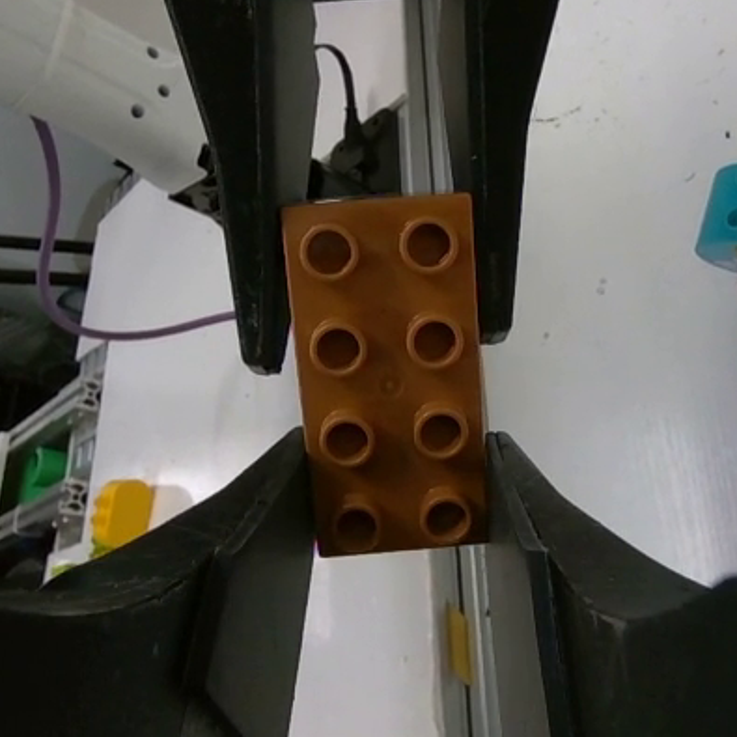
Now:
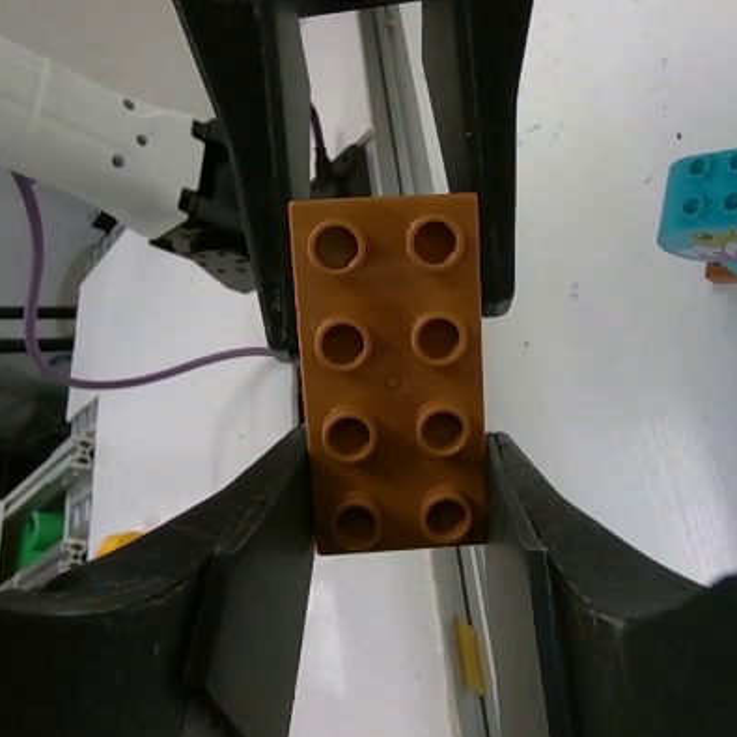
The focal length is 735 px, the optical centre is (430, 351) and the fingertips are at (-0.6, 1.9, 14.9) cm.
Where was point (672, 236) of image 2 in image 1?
[711, 245]
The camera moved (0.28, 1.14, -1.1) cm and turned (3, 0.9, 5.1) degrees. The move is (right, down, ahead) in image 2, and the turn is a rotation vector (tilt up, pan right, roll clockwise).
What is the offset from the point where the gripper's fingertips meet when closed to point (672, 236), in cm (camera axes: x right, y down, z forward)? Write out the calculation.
In image 1: (711, 245)
Lens distortion: small
Without the rotation = (711, 245) rotated by (-3, -0.9, -5.1) degrees = (687, 261)
Disparity in y = 261 − 236 = 25 px
Pixels from centre = 261 − 351 = -90 px
Depth = (focal length × move down − pixels from centre × move ahead) / disparity = (735 × 1.14 − (-90) × (-1.1)) / 25 = (837.9 − 99) / 25 = 738.9 / 25 = 29.6 cm
Right of the camera = (x − centre x) × depth / focal length = (672 − 430) × 29.6 / 735 = 9.7 cm
Down from the camera = (y − centre y) × depth / focal length = (236 − 351) × 29.6 / 735 = -4.6 cm
Offset = (right, down, depth) − fingertips = (9.7, -4.6, 29.6) − (-0.6, 1.9, 14.9) = (10.3, -6.5, 14.7) cm
Between the fingers? no
